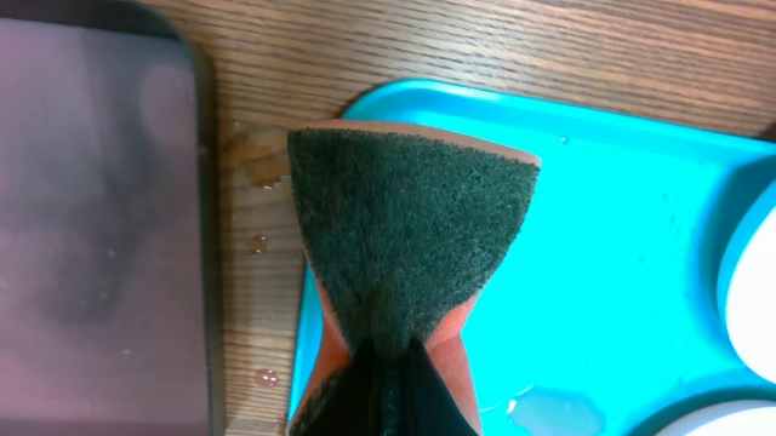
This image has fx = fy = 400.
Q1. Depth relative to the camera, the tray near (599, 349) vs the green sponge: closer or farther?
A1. farther

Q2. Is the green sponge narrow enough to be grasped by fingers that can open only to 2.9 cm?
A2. no

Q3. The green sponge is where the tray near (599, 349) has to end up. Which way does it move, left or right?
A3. left

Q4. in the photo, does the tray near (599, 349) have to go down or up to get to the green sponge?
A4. up

